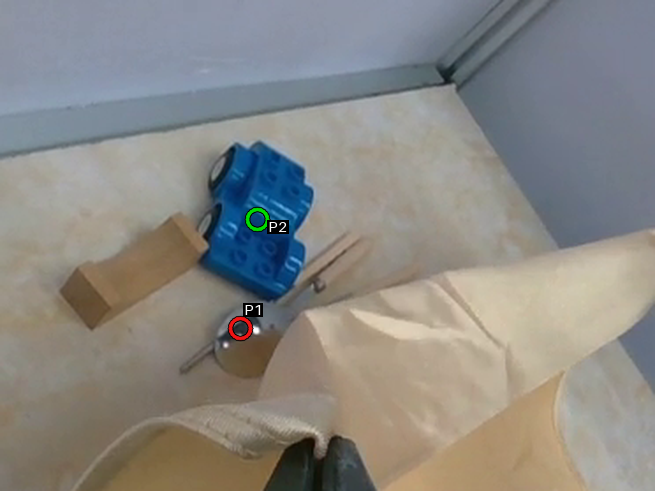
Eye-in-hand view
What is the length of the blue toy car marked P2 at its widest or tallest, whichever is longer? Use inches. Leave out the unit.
3.4
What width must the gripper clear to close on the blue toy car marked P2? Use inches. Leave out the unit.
2.1
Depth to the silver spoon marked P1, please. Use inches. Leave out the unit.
16.6
